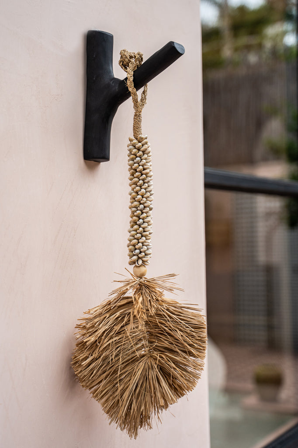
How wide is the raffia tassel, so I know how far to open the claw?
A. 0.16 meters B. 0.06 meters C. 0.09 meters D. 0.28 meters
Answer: A
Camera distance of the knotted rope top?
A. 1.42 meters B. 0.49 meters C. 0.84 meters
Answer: C
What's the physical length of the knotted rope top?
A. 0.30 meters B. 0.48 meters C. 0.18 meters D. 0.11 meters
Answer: D
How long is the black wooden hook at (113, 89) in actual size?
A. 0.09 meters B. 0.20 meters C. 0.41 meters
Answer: B
